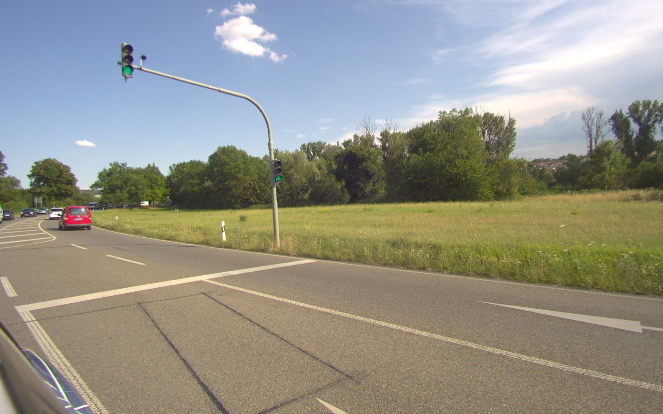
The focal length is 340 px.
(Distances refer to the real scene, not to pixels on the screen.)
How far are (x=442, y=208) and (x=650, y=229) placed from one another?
11203 millimetres

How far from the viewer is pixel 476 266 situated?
796cm

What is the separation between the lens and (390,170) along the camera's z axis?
6113cm

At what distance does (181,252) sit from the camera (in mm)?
12706

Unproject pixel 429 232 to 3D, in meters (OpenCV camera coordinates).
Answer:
(3.58, 0.88, 11.96)

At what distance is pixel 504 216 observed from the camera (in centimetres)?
1503

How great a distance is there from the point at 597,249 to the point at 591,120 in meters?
76.2

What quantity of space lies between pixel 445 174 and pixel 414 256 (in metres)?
40.2

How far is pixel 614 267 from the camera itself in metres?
6.74

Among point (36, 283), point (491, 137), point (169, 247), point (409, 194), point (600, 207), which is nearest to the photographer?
point (36, 283)

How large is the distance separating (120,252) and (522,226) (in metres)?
14.6

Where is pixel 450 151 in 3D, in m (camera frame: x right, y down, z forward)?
(17.74, -7.61, 49.25)

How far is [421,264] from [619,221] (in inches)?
314

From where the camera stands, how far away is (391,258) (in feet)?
31.1

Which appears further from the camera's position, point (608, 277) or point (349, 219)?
point (349, 219)

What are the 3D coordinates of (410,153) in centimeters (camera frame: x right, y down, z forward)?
(1375, -841, 5660)

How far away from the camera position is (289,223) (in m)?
18.4

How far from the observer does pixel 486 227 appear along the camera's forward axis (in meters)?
12.4

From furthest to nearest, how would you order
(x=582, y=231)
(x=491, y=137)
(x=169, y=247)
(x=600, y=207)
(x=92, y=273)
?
(x=491, y=137) > (x=600, y=207) > (x=169, y=247) > (x=582, y=231) > (x=92, y=273)

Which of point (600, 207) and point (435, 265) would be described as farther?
point (600, 207)

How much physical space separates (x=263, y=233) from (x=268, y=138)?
14.8 feet

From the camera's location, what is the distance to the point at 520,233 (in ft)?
34.5

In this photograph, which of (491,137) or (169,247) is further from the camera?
(491,137)
